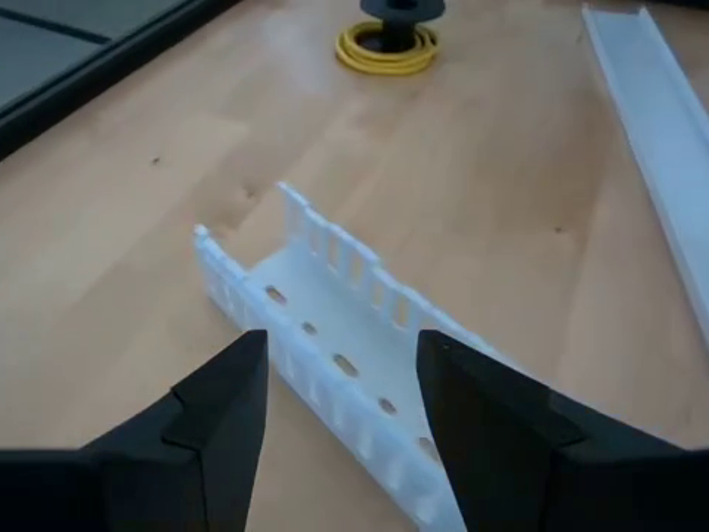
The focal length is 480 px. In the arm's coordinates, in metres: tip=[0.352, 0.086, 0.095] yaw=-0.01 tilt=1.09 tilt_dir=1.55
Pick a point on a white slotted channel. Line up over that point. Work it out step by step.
White slotted channel: at (316, 302)
Where the gripper would land: (326, 494)
Error right in the image ≈ -0.003 m
Error up in the image ≈ 0.088 m
Image right, in the arm's axes = (cos(yaw), sin(yaw)) = (cos(-0.01), sin(-0.01)) = (1.000, -0.010)
Image up, in the arm's axes = (-sin(yaw), cos(yaw)) = (0.010, 1.000)
Move = error right * image right + error up * image up = -0.003 * (1.000, -0.010) + 0.088 * (0.010, 1.000) = (-0.002, 0.088) m
Goal = tip + move = (0.352, 0.086) + (-0.002, 0.088) = (0.350, 0.174) m
Distance to move = sqrt((-0.002)^2 + 0.088^2) = 0.088 m
Lined up already (within 0.02 m)? 0.088 >= 0.02, so no
